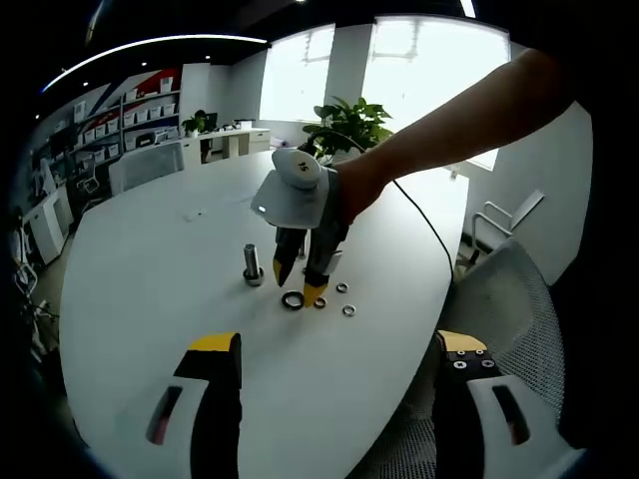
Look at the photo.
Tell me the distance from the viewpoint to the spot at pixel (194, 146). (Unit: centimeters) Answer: 207.5 cm.
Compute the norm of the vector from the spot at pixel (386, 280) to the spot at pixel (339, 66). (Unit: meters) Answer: 3.508 m.
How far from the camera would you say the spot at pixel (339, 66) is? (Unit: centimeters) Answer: 242.3 cm.
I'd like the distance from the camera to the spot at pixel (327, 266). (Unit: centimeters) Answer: 25.2 cm.
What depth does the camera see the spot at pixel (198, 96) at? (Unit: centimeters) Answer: 343.7 cm.
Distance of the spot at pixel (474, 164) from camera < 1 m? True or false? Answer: False.
